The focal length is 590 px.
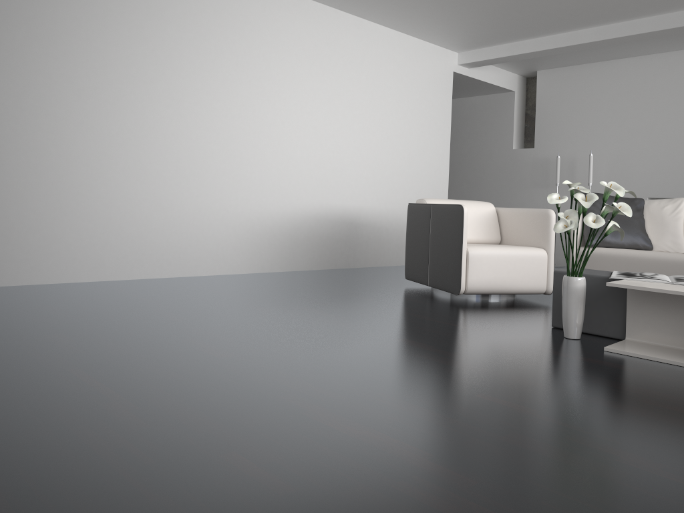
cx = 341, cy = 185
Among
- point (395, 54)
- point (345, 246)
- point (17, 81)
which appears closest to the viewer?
point (17, 81)

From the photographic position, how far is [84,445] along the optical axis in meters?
1.43

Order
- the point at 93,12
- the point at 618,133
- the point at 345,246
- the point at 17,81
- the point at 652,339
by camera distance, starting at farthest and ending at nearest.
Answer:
the point at 618,133, the point at 345,246, the point at 93,12, the point at 17,81, the point at 652,339

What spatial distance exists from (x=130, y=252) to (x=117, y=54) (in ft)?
4.68

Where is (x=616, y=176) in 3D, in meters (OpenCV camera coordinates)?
(3.22, -0.11, 6.89)

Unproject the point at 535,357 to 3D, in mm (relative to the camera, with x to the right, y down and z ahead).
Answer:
(831, 738, 2526)

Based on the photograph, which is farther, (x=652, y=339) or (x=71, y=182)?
(x=71, y=182)

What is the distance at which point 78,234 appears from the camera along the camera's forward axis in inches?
159

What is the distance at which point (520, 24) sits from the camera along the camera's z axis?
5850mm

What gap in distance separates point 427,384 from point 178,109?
3.19m

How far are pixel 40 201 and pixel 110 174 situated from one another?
0.50 metres

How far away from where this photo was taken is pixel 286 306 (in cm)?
347

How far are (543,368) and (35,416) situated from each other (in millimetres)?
1809

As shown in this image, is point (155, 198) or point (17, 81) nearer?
point (17, 81)

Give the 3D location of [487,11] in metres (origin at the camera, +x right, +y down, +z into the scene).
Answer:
(1.37, -1.64, 5.53)

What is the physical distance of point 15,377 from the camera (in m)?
1.92

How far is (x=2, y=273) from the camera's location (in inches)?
146

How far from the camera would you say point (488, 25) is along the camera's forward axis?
5.92 m

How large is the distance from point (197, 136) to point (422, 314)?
2311 mm

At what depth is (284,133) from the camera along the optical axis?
524 cm

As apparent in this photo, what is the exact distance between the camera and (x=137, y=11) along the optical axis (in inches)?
169

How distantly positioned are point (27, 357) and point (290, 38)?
3743mm

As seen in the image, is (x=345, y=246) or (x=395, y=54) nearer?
(x=345, y=246)
